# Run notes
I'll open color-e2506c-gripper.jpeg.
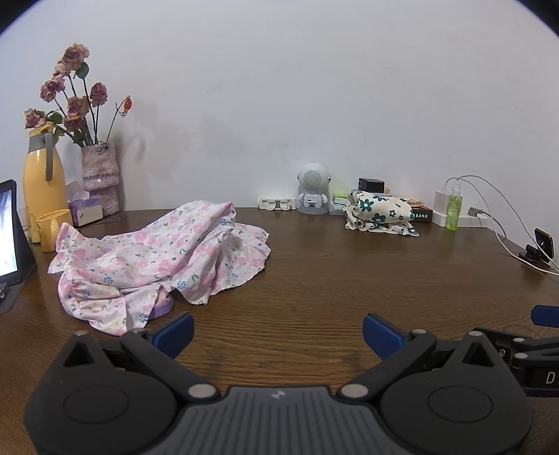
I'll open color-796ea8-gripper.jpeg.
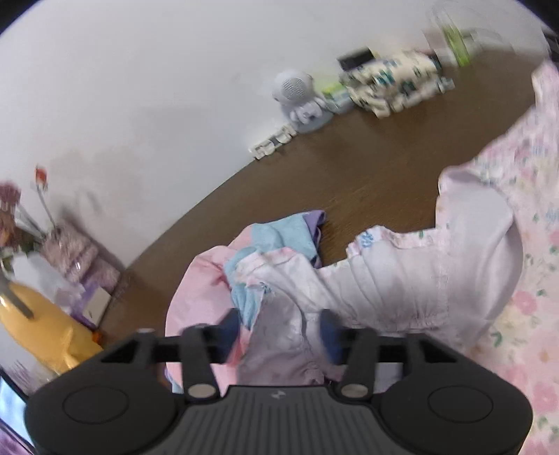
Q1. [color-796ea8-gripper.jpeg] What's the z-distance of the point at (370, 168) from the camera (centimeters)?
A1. It's about 27.0 cm away.

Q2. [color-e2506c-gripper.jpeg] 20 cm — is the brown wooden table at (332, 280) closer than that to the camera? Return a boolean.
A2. False

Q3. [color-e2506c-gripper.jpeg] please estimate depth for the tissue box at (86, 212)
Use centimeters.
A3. Roughly 60.7 cm.

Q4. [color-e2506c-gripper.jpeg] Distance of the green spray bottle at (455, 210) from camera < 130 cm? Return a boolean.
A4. True

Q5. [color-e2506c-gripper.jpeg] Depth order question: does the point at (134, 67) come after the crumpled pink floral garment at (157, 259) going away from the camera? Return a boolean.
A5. True

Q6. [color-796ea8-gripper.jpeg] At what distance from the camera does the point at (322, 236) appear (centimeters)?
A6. About 24.2 cm from the camera.

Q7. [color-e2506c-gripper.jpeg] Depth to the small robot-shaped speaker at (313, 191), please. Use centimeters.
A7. I'd estimate 67.1 cm.

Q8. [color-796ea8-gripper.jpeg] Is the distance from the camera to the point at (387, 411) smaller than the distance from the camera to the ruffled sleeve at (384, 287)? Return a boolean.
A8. True

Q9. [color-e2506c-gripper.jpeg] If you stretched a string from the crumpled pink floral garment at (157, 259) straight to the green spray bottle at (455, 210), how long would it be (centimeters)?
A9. Close to 67.0 cm.

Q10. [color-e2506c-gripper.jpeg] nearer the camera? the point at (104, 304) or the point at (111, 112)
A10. The point at (104, 304) is the nearer one.

